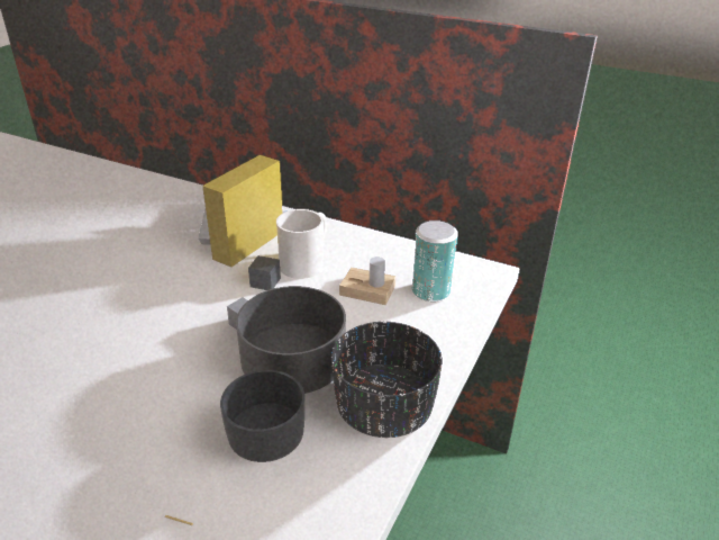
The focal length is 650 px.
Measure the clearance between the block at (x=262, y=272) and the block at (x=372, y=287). 112 millimetres
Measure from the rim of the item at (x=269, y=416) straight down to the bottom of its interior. 55 millimetres
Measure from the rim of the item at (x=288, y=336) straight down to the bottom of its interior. 72 millimetres
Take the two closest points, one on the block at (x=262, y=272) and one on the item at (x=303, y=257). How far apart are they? 12 millimetres
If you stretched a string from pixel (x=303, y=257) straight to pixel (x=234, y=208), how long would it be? 146 millimetres
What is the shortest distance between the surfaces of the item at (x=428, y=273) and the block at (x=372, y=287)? 29 millimetres
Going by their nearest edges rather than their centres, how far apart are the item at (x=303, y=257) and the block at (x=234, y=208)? 61 millimetres
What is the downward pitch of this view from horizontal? 34°
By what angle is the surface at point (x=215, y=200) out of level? 90°
